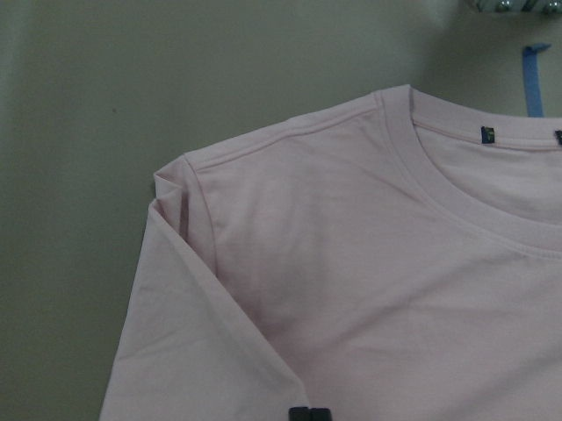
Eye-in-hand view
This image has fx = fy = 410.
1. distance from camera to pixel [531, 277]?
9.0 inches
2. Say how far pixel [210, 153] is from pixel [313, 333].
5.0 inches
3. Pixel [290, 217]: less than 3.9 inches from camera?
No
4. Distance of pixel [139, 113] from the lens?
10.8 inches
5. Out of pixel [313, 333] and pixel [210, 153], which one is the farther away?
Pixel [210, 153]
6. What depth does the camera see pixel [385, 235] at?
9.5 inches
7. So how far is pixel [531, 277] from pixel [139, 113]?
10.3 inches
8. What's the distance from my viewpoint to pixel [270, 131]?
10.4 inches
